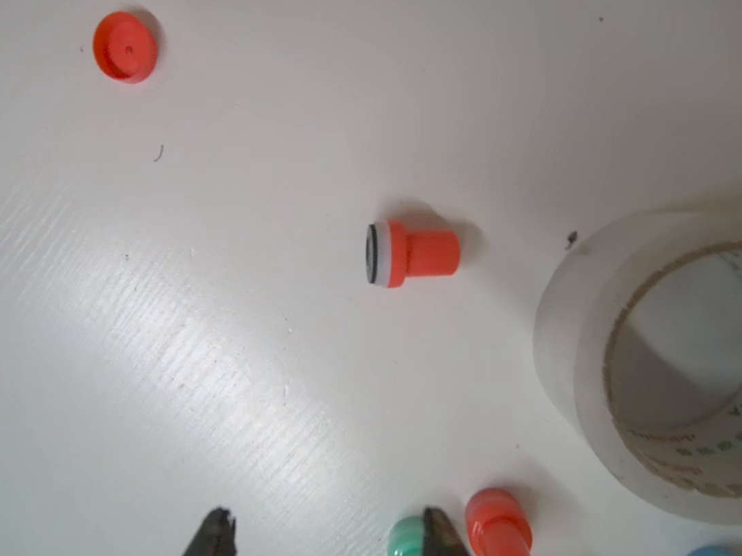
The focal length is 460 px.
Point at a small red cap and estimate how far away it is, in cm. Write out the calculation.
Position in the image: (121, 39)
Opposite edges: (99, 23), (149, 74)
Apparent size = sqrt((149 - 99)^2 + (74 - 23)^2) = 71 px
Physical size: about 3.0 cm
Depth = focal length * physical size / apparent size = 460 * 3.0 / 71 = 19.4 cm
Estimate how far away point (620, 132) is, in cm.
18.1
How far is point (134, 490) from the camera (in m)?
0.230
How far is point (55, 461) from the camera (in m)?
0.233
